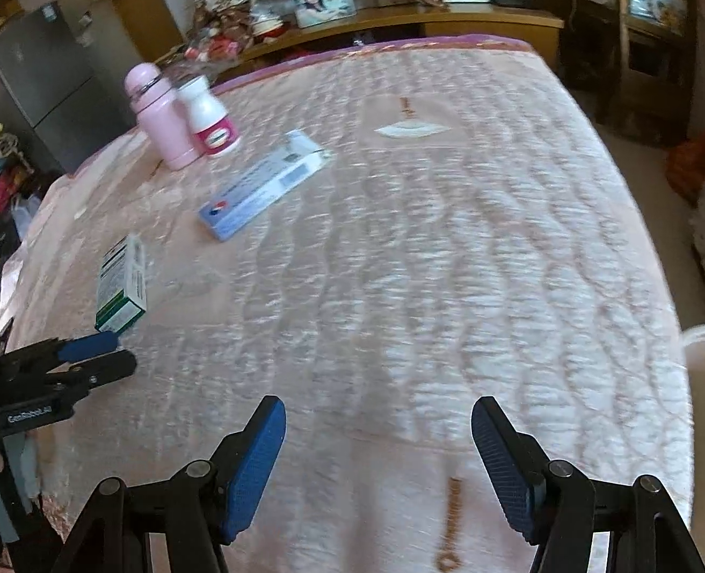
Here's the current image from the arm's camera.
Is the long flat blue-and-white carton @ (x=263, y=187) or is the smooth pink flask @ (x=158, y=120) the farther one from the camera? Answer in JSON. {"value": "smooth pink flask"}
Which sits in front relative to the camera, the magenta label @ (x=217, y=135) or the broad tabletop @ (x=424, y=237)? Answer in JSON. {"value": "broad tabletop"}
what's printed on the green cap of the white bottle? The bottle's cap is white, not green.
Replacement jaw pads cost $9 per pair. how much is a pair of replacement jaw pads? $9 per pair
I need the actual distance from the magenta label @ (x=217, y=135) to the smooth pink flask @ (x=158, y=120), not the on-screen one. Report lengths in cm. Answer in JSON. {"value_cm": 9.1}
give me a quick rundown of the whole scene A large table with a quilted-looking pale cover fills most of the view, with a pink bottle, a smaller white bottle and two cartons toward the left. Black gripper jaws with blue pads come in from the bottom, and another similar gripper pokes in from the left. Behind the table there's a wooden surface with assorted clutter on it.
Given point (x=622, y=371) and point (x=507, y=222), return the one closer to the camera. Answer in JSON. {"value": "point (x=622, y=371)"}
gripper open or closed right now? It's open, with a wide gap between the two jaws.
